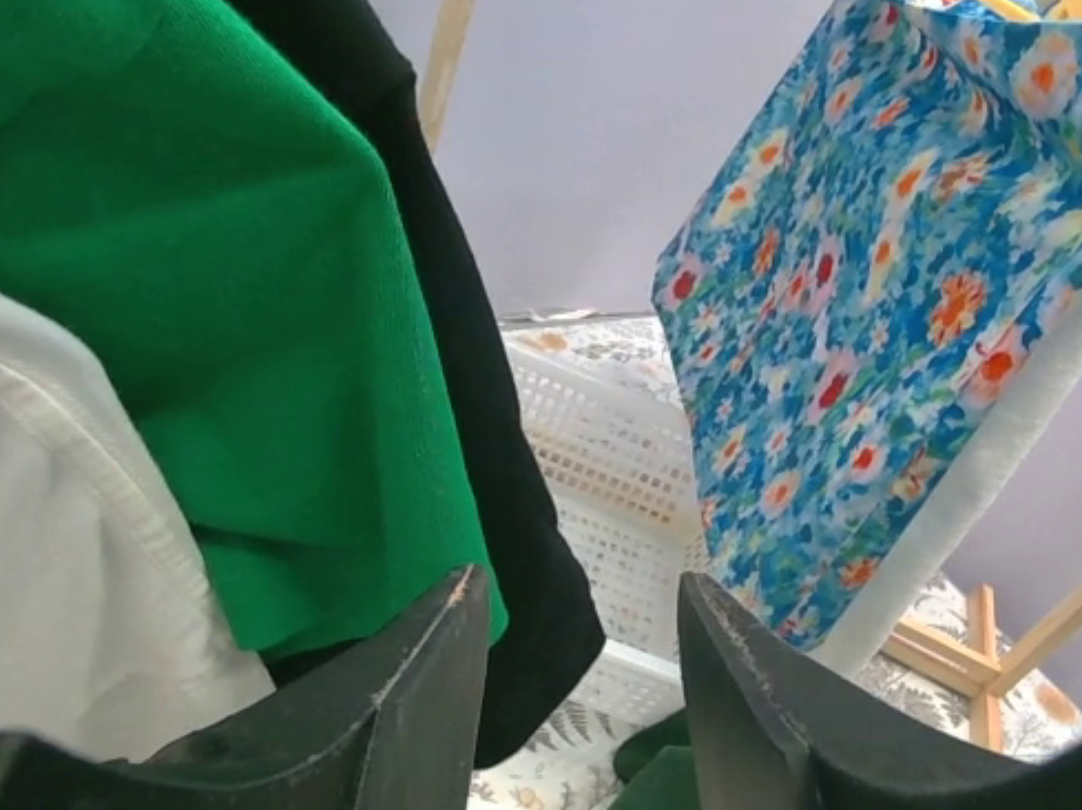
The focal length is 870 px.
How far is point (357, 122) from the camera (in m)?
0.163
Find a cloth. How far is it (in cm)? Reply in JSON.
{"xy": [127, 164], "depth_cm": 14.6}
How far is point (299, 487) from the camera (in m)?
0.210
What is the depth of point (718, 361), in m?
0.669
